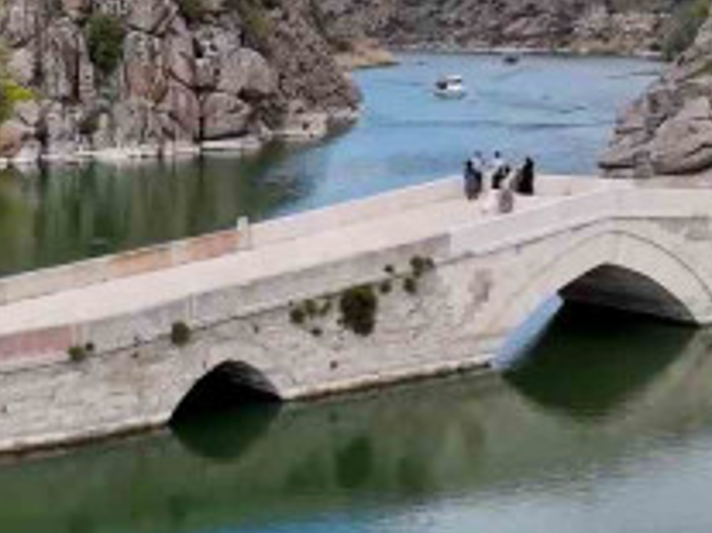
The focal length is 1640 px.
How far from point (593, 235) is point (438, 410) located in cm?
646

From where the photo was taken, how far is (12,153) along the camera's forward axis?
77.1 metres

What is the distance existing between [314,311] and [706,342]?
39.0ft

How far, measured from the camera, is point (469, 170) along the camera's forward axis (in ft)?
138

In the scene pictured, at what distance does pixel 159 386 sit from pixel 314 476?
347cm

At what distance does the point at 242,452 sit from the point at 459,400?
5.76 meters

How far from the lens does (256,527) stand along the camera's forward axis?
29334 mm

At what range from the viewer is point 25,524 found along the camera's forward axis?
2830 centimetres

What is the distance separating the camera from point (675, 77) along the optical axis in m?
65.7

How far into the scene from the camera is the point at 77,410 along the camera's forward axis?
102ft

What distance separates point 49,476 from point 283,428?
18.2 feet

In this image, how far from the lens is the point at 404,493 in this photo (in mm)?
31352

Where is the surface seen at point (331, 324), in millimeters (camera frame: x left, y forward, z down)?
(527, 34671, 1228)

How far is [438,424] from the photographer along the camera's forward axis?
34.8 m

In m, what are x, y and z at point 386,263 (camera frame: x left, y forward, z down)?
(-0.62, 35.21, -0.07)

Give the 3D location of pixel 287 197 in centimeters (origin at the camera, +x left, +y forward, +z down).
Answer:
(279, 6626, -276)

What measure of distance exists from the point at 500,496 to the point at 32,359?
914 cm

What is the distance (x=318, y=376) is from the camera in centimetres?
3473
